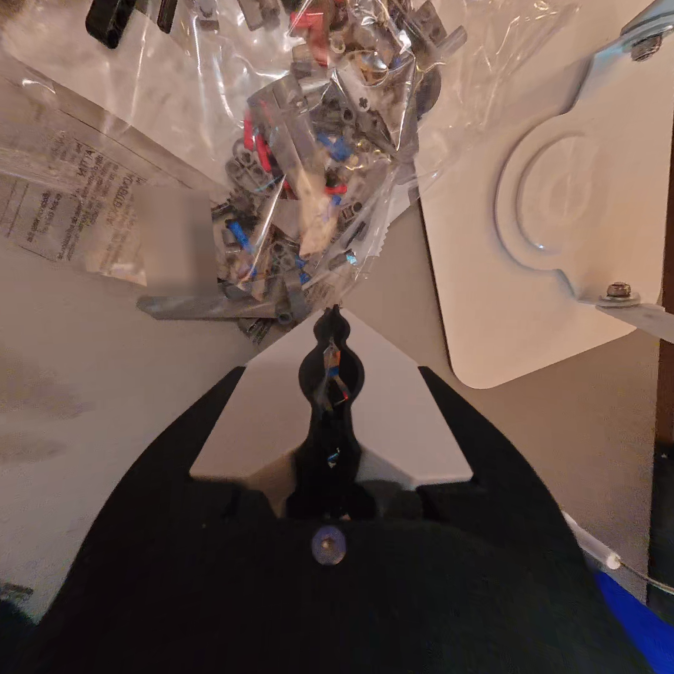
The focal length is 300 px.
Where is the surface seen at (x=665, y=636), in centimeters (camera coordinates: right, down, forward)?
(27.9, 25.5, 25.6)

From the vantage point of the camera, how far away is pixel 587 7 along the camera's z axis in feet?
0.524

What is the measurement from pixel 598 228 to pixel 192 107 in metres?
0.246

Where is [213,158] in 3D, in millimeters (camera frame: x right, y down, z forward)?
(-60, -87, 146)

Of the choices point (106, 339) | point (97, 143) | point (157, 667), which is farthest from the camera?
point (106, 339)

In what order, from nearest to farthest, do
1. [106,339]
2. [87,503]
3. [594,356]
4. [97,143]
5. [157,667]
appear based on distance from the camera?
[157,667] → [97,143] → [106,339] → [87,503] → [594,356]

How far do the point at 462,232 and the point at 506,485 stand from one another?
15.6cm

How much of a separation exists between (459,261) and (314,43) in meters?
0.132

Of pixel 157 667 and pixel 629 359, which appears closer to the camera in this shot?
pixel 157 667

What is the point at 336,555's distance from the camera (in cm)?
5.2

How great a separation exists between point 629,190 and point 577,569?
0.801 feet

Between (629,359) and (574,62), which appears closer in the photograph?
(574,62)

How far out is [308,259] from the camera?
0.160 m

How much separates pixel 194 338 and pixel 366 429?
0.132m

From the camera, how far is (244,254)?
0.507 ft

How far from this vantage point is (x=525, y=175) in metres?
0.172

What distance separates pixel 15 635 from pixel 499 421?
356 millimetres

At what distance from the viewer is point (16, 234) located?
13.9cm

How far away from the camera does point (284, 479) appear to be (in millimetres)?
69

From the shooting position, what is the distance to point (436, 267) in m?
0.183

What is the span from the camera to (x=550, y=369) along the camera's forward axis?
22.7cm

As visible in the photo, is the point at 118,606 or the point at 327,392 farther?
the point at 327,392

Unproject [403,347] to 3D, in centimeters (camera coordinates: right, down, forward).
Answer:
(4.4, 0.7, 19.8)
